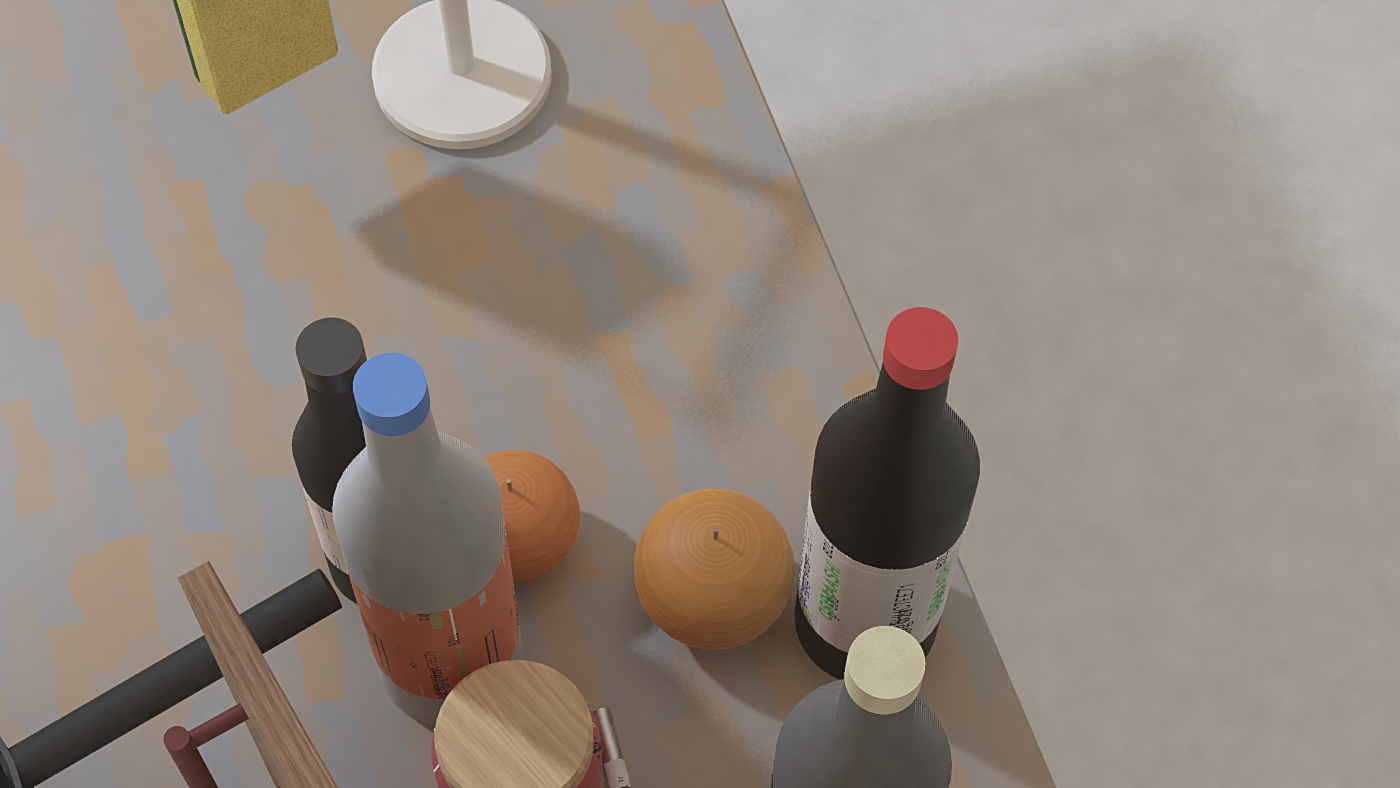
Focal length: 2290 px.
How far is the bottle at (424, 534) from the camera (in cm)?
101.3
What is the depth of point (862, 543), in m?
1.044
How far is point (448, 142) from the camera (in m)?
1.339
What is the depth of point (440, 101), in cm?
134.7
